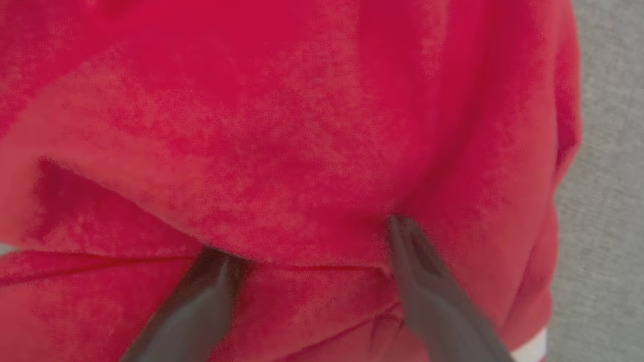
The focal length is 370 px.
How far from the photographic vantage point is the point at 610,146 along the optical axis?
103 millimetres

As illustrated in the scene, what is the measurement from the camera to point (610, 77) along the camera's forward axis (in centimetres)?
10.3

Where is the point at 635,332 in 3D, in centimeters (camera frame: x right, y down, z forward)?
(9.6, 4.6, 10.3)

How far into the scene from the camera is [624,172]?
0.10 metres

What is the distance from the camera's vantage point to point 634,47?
0.10m

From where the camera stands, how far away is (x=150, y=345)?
6.6 centimetres

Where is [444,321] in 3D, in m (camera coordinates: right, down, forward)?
(0.024, 0.027, 0.069)

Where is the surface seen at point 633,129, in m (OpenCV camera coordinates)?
(0.092, -0.016, 0.103)

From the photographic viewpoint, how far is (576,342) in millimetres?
103

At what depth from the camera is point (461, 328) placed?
0.07m

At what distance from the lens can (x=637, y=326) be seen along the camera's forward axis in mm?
103

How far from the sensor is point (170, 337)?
0.226 ft
